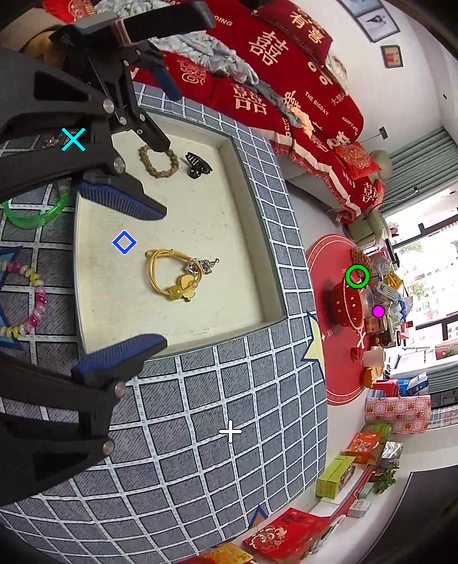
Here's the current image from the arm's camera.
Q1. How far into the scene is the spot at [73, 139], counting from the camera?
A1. About 177mm

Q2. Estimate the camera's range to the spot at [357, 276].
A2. About 874mm

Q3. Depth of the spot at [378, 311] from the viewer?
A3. About 823mm

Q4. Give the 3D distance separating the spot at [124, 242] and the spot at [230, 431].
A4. About 224mm

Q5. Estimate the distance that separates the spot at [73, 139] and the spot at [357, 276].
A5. About 1102mm

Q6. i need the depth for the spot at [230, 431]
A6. About 191mm

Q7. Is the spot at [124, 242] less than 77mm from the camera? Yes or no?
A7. No

